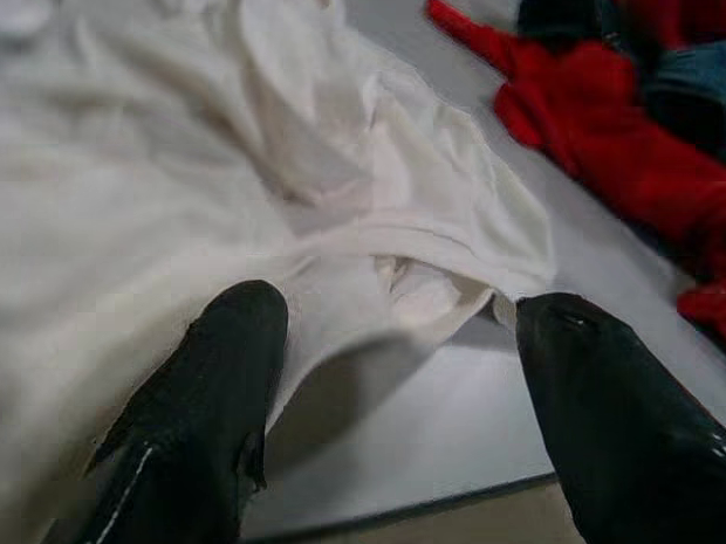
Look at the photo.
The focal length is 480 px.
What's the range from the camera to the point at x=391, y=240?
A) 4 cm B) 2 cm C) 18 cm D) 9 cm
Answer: C
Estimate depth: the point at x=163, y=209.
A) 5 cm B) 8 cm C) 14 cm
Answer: C
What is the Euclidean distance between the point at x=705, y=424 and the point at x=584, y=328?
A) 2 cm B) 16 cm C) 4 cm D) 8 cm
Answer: A
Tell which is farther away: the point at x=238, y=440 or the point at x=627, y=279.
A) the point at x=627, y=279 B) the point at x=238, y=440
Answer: A
